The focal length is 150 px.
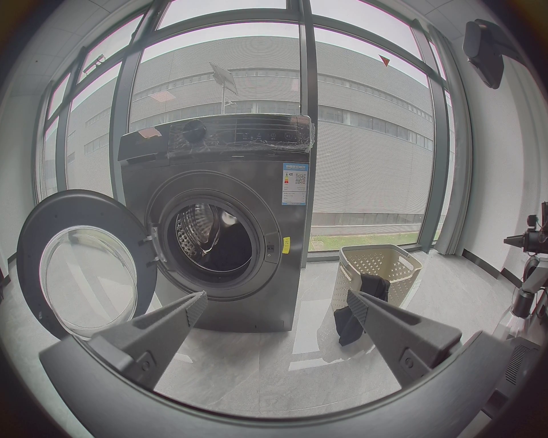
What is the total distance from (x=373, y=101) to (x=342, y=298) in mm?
1377

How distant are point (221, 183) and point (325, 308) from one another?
2.638 ft

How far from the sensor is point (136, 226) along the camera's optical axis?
1.106 feet

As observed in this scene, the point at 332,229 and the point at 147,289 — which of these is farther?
the point at 332,229

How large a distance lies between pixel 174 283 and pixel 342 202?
1.157m

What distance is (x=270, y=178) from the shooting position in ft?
1.215

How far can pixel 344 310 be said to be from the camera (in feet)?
1.686

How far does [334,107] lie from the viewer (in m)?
0.846

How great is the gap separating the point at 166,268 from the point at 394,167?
64.79 inches

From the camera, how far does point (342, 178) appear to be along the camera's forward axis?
3.348 ft

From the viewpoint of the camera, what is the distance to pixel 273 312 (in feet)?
1.729

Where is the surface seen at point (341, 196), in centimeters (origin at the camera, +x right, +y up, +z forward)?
(51.7, 17.3, 106.3)

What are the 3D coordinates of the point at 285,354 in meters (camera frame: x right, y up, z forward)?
(0.052, -0.568, 0.485)

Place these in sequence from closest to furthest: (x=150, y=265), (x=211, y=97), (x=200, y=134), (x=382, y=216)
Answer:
(x=200, y=134)
(x=150, y=265)
(x=211, y=97)
(x=382, y=216)

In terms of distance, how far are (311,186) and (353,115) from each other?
25.82 inches

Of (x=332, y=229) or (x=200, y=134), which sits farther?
(x=332, y=229)

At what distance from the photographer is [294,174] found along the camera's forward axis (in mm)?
371

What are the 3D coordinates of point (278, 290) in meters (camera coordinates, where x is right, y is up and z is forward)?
(0.018, -0.251, 0.488)

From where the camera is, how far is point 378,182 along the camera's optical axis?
1044 millimetres

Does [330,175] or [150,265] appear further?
[330,175]

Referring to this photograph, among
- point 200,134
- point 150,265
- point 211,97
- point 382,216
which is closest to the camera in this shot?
point 200,134

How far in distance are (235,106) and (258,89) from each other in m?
0.195

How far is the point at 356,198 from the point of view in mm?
1077
